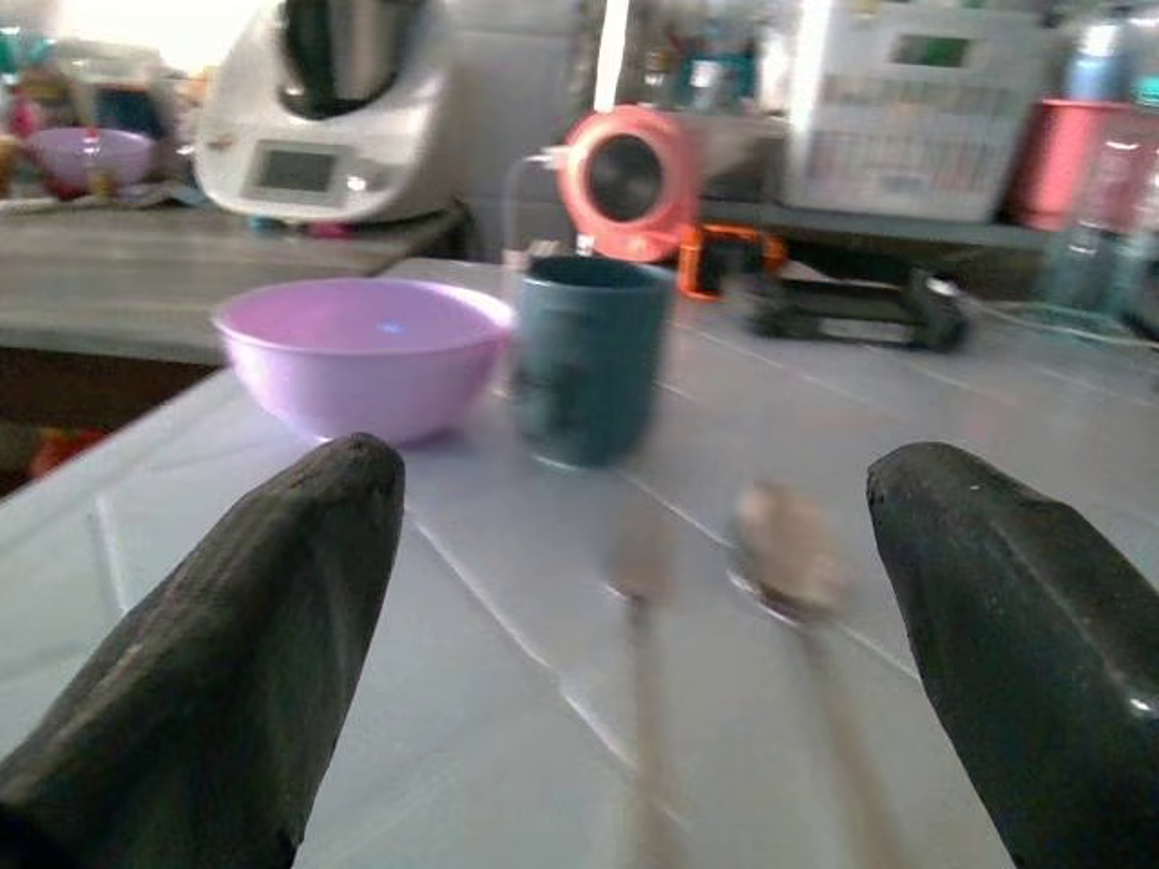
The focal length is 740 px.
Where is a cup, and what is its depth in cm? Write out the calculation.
Position in the image: (589, 330)
Opposite edges: (517, 350), (657, 374)
Apparent size = sqrt((657 - 517)**2 + (374 - 350)**2) = 142 px
True size ~ 6.7 cm
Depth = focal length * true size / apparent size = 740 * 6.7 / 142 = 34.9 cm
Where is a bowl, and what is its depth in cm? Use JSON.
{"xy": [66, 152], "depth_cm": 95.4}
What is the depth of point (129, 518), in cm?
30.4
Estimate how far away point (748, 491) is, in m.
0.36
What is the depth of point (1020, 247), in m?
0.76
